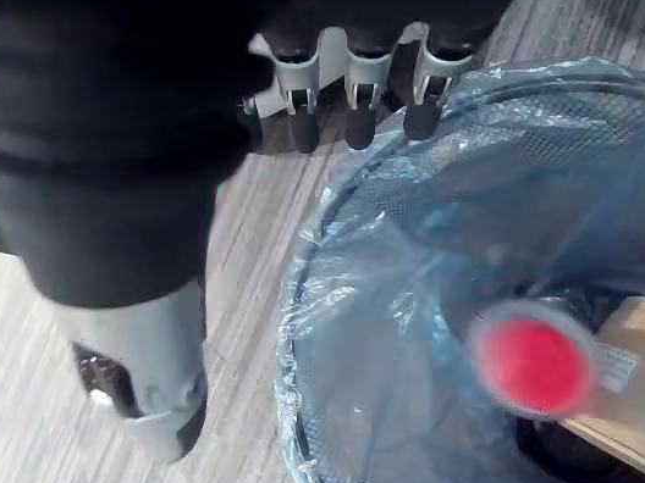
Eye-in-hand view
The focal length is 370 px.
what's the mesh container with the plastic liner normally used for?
holding trash
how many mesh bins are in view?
There is one mesh bin.
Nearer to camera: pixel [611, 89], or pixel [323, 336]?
pixel [611, 89]
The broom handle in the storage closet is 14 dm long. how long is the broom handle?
14 dm
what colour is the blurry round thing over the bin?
red with a whitish rim
